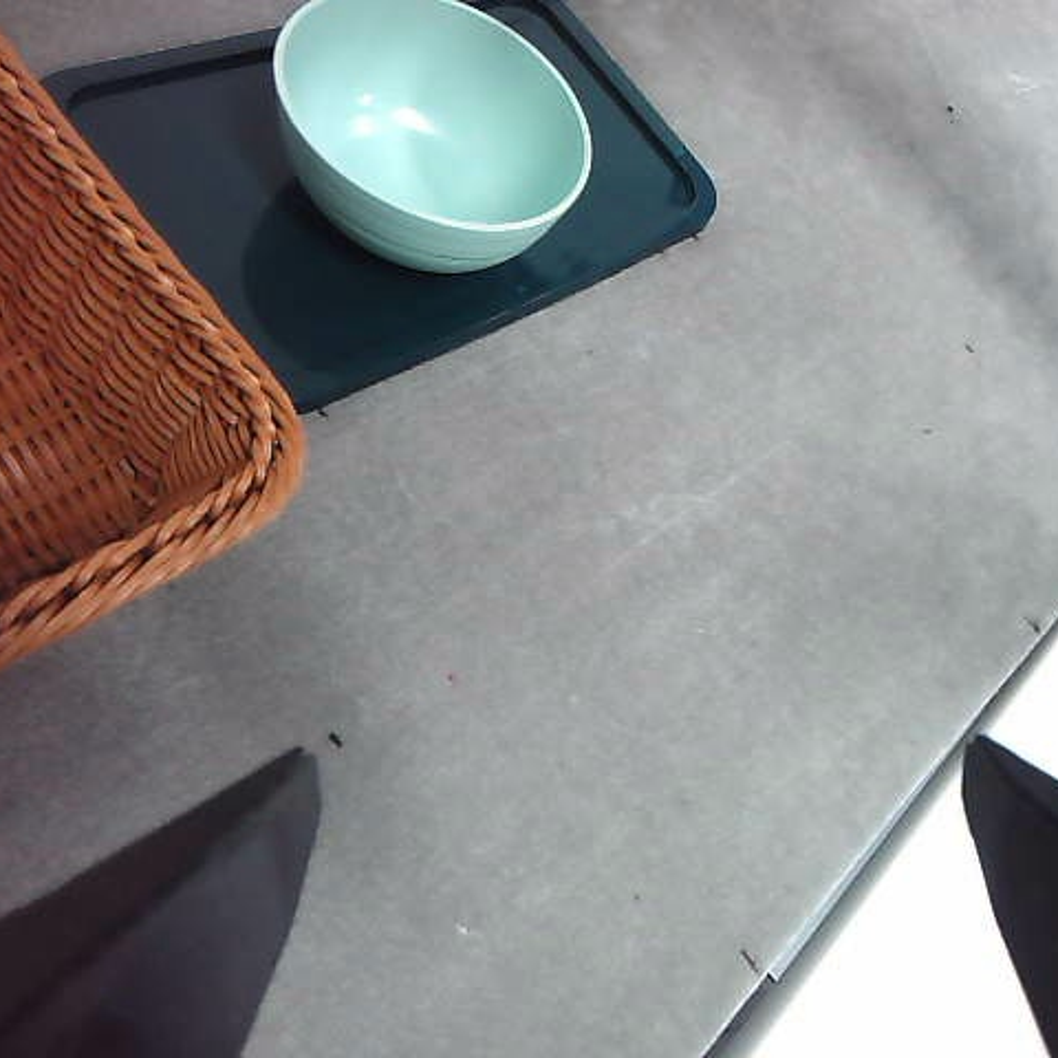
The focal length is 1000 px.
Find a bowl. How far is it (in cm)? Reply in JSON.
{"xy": [435, 128], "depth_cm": 44.0}
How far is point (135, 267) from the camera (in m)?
0.298
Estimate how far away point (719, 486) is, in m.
0.432
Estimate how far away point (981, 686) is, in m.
0.444
